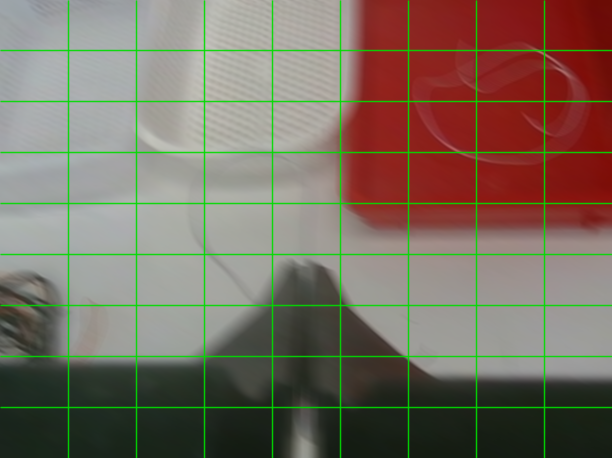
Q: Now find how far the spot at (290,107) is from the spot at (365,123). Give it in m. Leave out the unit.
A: 0.11
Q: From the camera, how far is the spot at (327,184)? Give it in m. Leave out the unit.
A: 0.60
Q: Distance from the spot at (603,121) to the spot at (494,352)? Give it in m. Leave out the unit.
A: 0.28
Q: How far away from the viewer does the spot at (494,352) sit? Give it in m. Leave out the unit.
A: 0.49
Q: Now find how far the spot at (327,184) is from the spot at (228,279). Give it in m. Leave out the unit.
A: 0.15
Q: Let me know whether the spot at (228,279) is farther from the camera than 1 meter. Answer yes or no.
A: no
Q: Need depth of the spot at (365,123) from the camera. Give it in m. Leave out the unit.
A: 0.58
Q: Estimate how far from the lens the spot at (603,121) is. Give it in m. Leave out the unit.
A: 0.57
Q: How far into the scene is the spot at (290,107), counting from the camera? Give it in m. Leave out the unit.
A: 0.65
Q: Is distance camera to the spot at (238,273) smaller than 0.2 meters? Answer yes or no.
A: no
